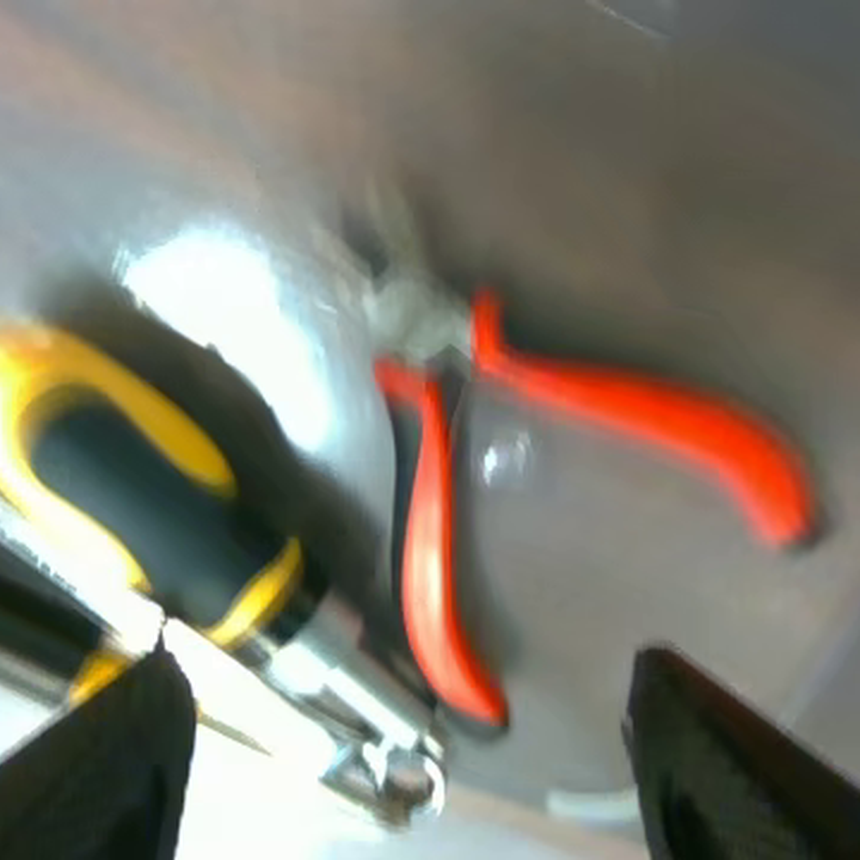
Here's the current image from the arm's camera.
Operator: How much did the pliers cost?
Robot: Can't tell from a photo.
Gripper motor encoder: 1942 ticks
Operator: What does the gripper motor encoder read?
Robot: 1942 ticks
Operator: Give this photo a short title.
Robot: Hand tools on a shiny surface
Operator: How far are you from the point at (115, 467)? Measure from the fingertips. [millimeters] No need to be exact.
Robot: About 70 mm
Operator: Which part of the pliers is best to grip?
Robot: Handles
